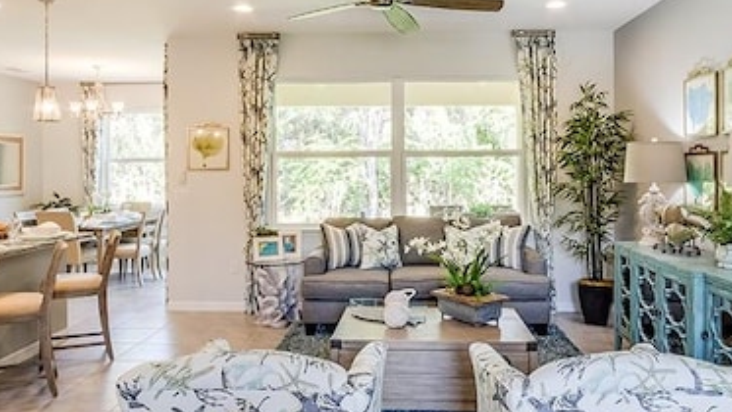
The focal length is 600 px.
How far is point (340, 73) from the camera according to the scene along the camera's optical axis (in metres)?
5.87

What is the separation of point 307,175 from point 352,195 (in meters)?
0.50

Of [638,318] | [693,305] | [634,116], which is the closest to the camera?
[693,305]

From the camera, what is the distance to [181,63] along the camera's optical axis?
6004 millimetres

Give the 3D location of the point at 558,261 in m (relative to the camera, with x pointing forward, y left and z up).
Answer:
(5.85, -1.88, -0.53)

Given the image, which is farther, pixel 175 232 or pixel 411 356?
pixel 175 232

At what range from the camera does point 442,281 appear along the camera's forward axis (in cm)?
496

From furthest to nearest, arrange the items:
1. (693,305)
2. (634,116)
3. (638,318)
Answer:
(634,116) > (638,318) > (693,305)

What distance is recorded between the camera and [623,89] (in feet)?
18.0

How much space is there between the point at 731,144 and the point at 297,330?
360cm

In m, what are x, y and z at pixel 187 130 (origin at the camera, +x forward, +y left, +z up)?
(6.02, 1.75, 0.76)

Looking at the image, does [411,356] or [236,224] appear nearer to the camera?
[411,356]

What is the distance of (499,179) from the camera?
19.7 feet

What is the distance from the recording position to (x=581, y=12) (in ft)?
16.2

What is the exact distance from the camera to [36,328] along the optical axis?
478 centimetres

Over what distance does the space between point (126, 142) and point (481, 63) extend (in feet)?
19.0

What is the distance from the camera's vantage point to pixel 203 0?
4.71 meters

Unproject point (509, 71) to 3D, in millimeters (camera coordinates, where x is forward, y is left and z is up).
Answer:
(5744, -1405, 1320)

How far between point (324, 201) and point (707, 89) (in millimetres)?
3596

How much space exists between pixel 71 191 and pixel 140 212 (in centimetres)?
142

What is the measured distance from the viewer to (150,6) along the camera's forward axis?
4.90m

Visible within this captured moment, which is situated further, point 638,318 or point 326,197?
point 326,197

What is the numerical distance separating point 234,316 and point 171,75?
2442 mm
